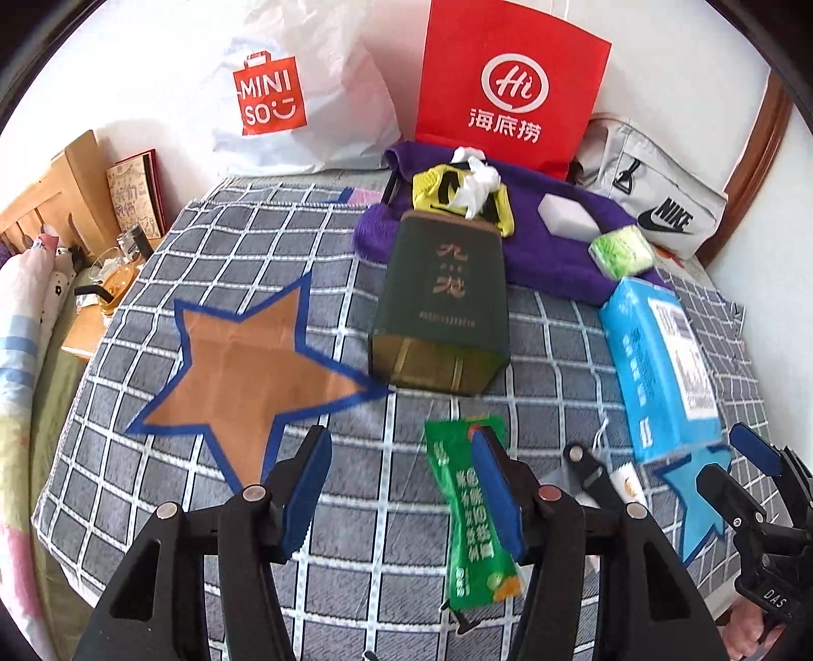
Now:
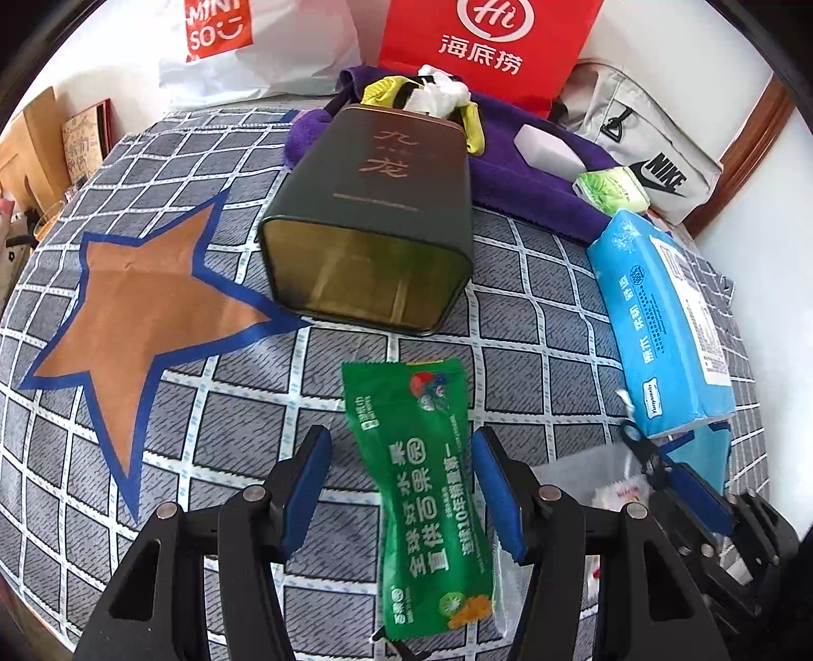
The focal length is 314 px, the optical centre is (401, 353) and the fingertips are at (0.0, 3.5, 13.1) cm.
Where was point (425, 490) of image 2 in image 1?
[478, 502]
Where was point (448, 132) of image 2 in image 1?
[489, 238]
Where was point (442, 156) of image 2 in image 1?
[487, 266]
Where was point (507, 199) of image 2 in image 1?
[533, 278]
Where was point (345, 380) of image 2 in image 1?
[426, 432]
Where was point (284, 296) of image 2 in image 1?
[376, 373]
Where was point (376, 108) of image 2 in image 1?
[430, 214]
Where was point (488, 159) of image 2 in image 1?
[517, 239]
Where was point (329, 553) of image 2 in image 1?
[415, 547]
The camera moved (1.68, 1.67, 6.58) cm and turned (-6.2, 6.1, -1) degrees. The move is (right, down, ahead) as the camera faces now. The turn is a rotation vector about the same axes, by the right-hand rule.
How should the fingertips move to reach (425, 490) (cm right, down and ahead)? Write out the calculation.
Match in image 1: (478, 502)
Lens distortion: too large to triangulate
Estimated depth ≈ 11.6 cm
Right of the camera ≈ 0.9 cm
Down from the camera ≈ 5.4 cm
From the fingertips = (right, down, depth) - fingertips = (0.9, 5.4, 11.6) - (0.0, 3.5, 13.1) = (0.9, 1.9, -1.5) cm
Is that point where the fingertips would close? maybe
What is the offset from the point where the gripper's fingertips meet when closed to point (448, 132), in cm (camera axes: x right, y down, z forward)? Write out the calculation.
Match in image 1: (489, 238)
Lens distortion: too large to triangulate
Estimated depth ≈ 14.1 cm
Right of the camera ≈ 2.6 cm
Down from the camera ≈ -12.3 cm
From the fingertips = (right, down, depth) - fingertips = (2.6, -12.3, 14.1) - (0.0, 3.5, 13.1) = (2.6, -15.8, 1.0) cm
Is that point where the fingertips would close? no
